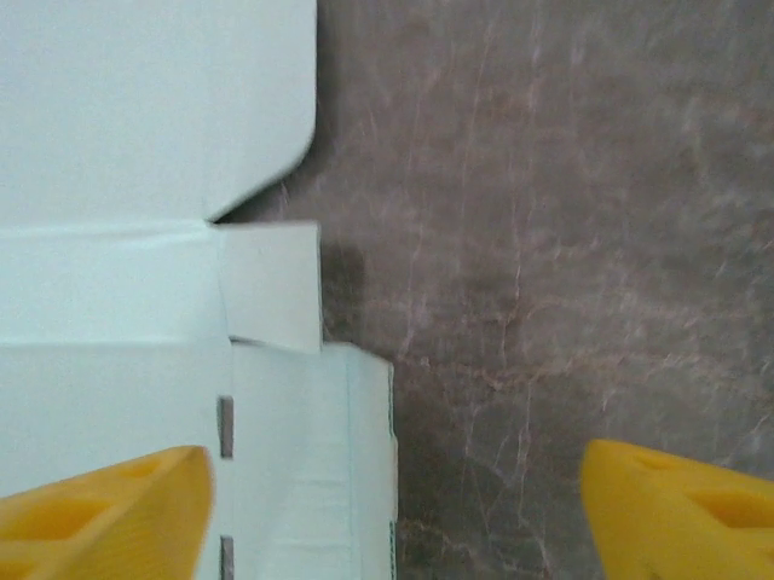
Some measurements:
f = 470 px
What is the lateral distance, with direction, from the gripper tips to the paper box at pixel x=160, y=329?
0.080 m to the left
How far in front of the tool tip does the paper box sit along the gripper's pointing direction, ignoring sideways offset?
0.070 m
